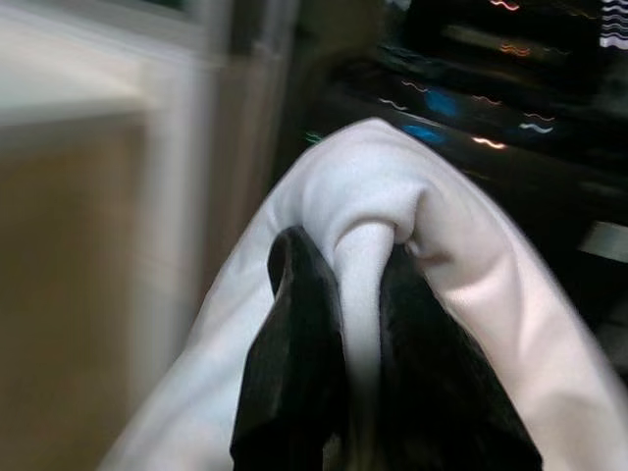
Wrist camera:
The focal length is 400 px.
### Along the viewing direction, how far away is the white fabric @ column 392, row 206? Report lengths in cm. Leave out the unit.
7.5

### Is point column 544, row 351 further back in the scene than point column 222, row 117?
No

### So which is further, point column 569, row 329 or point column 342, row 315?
point column 569, row 329

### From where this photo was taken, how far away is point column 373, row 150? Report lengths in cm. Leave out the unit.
8.8

